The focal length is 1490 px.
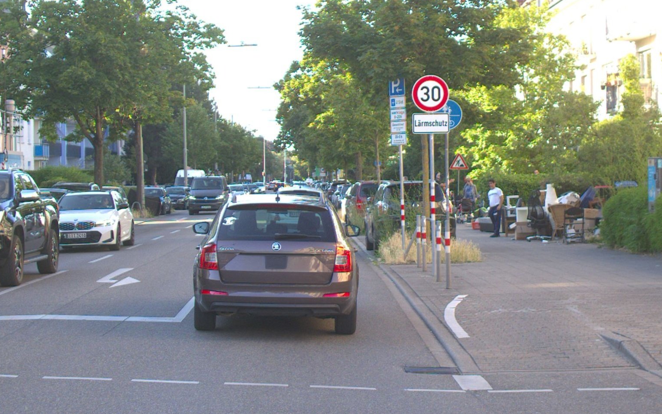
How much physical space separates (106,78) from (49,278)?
1179 inches

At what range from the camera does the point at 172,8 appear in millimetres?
55499

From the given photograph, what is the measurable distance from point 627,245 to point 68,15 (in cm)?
3172

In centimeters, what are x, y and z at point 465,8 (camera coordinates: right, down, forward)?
(254, -375, 2817)

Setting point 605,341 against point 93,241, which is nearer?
point 605,341

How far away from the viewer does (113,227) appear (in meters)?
34.8

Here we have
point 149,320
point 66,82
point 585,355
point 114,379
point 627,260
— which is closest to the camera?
point 114,379

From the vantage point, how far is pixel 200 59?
183 ft

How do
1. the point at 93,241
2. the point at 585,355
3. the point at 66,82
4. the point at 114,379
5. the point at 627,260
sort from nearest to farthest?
1. the point at 114,379
2. the point at 585,355
3. the point at 627,260
4. the point at 93,241
5. the point at 66,82

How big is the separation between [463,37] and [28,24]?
1167 inches

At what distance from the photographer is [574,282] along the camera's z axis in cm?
2225

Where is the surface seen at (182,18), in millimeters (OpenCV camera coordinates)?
(-5741, -7246, 57524)

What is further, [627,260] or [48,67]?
[48,67]

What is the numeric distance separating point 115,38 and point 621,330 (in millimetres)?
39516

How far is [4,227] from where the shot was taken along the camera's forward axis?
72.6 feet

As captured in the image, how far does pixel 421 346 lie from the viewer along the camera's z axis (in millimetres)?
15184

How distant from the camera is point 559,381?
1273cm

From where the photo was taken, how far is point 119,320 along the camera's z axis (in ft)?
55.0

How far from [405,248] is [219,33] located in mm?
28908

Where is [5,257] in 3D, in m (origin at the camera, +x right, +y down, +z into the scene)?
(-4.84, 0.75, 22.07)

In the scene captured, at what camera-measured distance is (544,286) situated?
71.1ft

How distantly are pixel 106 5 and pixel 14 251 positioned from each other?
32933mm
